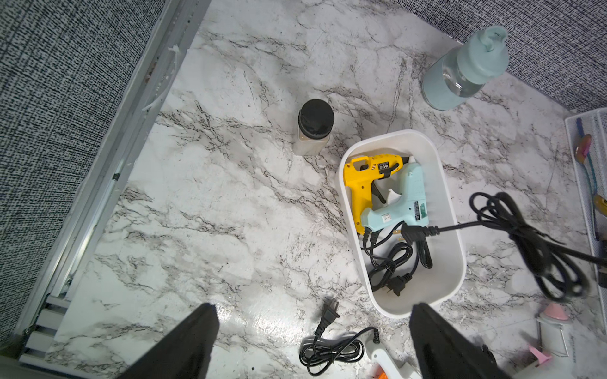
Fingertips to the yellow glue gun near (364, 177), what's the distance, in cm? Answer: roughly 26.0 centimeters
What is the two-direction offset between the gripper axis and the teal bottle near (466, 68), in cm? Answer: right 22.6 centimeters / up 10.1 centimeters
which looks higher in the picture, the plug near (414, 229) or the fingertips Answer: the plug near (414, 229)
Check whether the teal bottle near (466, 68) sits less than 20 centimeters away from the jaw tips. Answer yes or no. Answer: no
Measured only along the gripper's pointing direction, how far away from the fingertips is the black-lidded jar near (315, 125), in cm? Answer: roughly 19.4 centimeters
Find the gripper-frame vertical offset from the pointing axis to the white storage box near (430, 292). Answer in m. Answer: down 0.196 meters
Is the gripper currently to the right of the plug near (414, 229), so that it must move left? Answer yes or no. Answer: no
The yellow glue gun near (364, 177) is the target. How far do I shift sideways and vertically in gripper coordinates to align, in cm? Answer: right 8.4 centimeters / down 4.0 centimeters
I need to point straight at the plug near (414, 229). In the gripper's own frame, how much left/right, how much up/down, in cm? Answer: right 15.8 centimeters / down 10.3 centimeters
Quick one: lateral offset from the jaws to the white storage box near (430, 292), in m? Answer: right 0.191 meters
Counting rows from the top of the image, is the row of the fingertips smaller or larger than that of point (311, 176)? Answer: larger
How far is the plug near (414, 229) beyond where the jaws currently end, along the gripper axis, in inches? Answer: roughly 8.0 inches
